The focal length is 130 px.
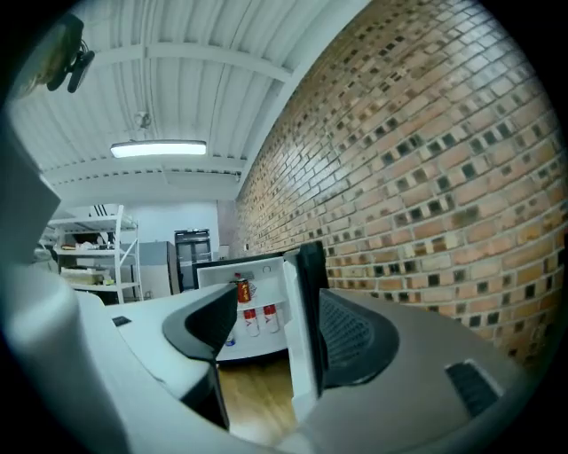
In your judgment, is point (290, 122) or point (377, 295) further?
point (290, 122)

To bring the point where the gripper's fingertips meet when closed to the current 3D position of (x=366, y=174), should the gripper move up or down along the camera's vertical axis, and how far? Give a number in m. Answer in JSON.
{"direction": "up", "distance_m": 0.264}

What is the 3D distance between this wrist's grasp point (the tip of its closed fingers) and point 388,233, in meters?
0.566

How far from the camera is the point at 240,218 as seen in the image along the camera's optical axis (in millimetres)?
2509

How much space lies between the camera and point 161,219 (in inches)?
158.25

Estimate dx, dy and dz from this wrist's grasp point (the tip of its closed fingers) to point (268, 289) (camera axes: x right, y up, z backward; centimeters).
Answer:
(-6.6, -33.9, -60.7)

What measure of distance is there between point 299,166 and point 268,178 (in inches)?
20.80

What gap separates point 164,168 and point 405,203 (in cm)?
285.0

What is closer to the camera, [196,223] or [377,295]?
[377,295]

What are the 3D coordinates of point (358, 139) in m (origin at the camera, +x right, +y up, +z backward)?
(0.373, 0.391, -0.533)

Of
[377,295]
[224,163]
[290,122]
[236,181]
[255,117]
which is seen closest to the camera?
[377,295]

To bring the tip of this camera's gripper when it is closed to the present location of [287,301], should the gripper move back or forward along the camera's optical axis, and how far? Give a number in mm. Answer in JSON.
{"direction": "forward", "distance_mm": 458}

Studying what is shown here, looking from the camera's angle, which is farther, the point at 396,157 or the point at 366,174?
the point at 366,174

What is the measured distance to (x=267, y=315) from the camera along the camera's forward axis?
0.629 meters

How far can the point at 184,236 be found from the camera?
4622 mm

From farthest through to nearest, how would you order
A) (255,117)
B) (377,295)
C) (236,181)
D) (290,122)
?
1. (236,181)
2. (255,117)
3. (290,122)
4. (377,295)

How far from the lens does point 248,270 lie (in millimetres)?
725

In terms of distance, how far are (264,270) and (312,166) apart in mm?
716

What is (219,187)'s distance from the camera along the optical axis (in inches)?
95.13

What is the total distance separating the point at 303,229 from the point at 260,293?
0.507m

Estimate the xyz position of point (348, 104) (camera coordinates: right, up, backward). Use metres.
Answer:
(0.358, 0.625, -0.535)

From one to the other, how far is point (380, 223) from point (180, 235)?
602.0 cm

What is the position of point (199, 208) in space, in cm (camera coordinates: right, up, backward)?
(-327.6, 48.2, -486.4)

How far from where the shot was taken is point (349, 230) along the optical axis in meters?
0.625

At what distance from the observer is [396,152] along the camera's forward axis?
400 millimetres

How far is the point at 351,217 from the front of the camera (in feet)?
2.019

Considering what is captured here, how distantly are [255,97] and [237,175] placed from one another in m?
1.429
